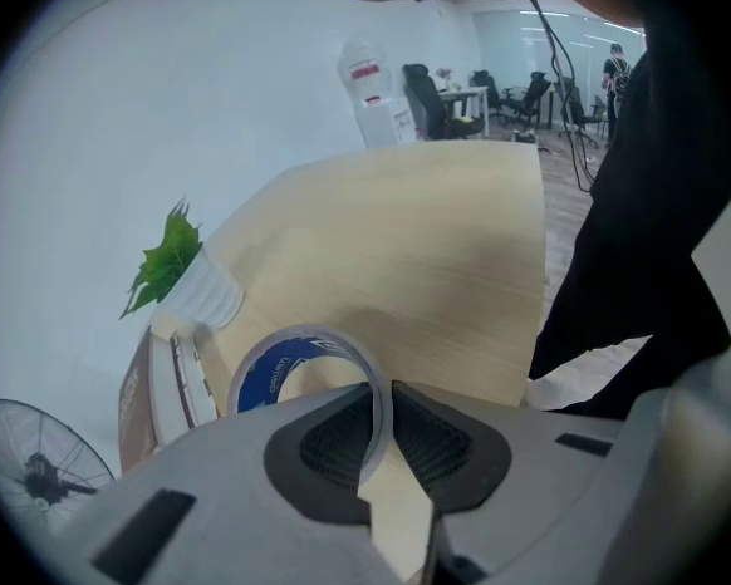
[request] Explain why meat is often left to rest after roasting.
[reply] Resting lets the juices settle back through the meat, so less runs out when it is cut.
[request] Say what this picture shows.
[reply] A gripper holds a roll of tape over a light wooden table in an office, with a potted plant to the left and a person in dark trousers to the right.
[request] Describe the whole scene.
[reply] A gripper grasps a roll of tape with a blue inner ring above a pale wooden table, where a green plant in a white pot stands near some books or boxes. Someone in dark clothing stands close by on the right. In the background are a water dispenser, black office chairs, desks and another person near a glass wall.
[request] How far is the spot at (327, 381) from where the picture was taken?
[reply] The depth is 155 mm.
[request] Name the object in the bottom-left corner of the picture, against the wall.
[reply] A fan
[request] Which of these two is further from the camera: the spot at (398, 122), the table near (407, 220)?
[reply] I think the spot at (398, 122).
